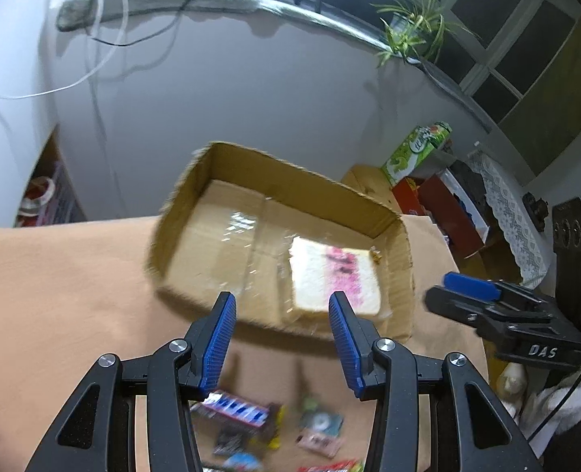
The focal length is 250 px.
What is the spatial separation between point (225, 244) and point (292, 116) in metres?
0.505

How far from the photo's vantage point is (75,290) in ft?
0.561

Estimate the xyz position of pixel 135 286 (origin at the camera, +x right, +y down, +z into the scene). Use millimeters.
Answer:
(-149, 49, 203)

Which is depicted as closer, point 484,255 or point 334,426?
point 334,426

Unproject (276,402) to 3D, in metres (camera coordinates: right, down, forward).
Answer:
(-0.013, 0.159, 0.199)

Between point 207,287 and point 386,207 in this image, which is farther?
point 386,207

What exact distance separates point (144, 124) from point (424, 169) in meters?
0.914

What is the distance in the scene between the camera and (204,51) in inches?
15.60

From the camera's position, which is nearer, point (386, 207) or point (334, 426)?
point (334, 426)

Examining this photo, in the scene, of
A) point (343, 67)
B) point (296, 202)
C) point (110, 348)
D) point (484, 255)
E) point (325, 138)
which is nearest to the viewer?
point (110, 348)

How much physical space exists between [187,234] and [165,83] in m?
0.426

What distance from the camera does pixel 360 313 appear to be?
0.765 feet

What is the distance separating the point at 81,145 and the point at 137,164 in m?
0.191

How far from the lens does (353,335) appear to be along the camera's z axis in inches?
3.24

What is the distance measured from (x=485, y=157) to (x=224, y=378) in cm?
134.9

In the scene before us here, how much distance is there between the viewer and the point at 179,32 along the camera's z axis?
0.336 meters

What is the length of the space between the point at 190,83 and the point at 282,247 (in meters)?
0.453

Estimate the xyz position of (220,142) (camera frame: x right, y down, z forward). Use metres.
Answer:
(-0.075, -0.101, 0.249)

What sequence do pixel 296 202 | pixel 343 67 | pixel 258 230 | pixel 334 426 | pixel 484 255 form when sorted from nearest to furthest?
pixel 334 426 < pixel 258 230 < pixel 296 202 < pixel 343 67 < pixel 484 255

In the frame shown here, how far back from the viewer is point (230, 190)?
292 millimetres

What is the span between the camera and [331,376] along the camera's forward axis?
0.232 m

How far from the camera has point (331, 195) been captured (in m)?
0.296

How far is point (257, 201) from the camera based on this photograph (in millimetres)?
298
